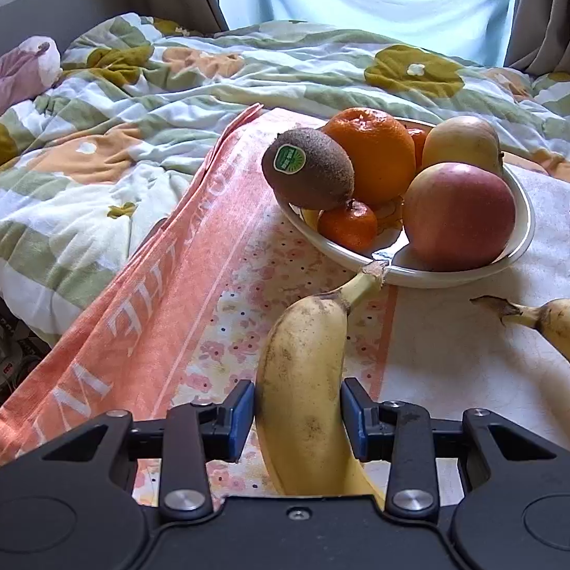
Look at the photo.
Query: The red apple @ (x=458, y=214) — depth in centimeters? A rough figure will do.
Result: 20
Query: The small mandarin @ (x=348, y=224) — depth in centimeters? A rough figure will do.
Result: 24
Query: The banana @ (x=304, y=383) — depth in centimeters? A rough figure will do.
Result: 13
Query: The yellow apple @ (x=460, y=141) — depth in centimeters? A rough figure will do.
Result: 24
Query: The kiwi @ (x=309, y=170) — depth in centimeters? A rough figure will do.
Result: 22
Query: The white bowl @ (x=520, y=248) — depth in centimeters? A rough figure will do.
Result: 23
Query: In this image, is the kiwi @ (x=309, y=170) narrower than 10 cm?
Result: Yes.
